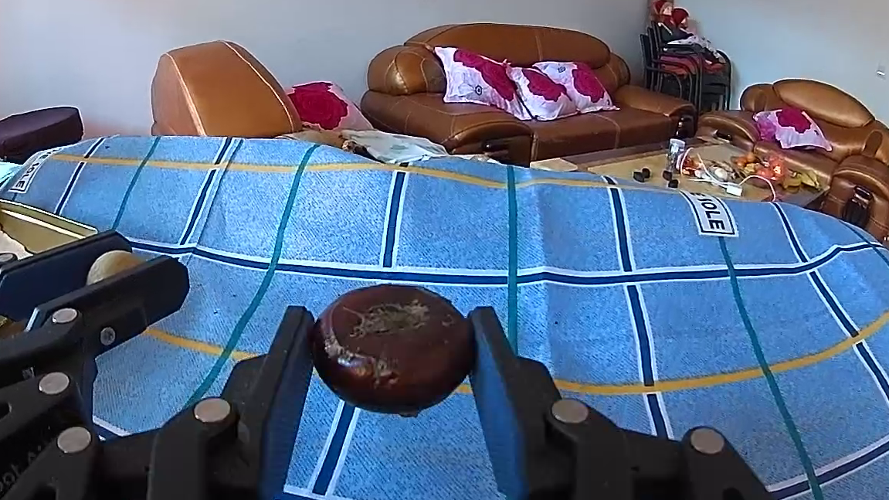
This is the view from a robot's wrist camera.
[INFO] the dark red-brown fruit width across: 37 mm.
[INFO] more distant: the blue plaid cloth or the dark red-brown fruit: The blue plaid cloth.
